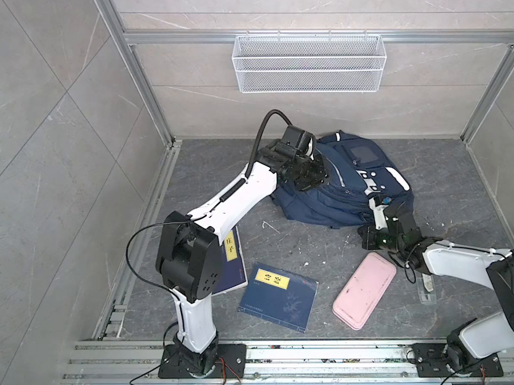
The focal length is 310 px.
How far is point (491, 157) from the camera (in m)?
1.141
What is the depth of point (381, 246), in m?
0.814
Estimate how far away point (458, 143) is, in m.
1.253
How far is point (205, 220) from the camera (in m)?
0.498
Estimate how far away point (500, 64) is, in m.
1.023
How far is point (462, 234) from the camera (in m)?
0.978
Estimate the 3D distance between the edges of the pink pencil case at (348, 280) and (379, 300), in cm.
9.6
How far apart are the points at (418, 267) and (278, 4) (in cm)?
77.3
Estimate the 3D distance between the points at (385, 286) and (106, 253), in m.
0.793
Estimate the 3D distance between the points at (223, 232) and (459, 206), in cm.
83.5
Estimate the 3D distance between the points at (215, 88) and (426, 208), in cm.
82.5
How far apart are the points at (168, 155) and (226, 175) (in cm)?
28.9
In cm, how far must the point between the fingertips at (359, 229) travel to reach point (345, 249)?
7.1
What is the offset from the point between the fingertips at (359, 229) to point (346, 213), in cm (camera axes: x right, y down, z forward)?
-4.4, -5.7, -4.7
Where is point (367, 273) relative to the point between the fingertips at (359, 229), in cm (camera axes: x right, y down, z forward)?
1.0, 10.5, -6.9
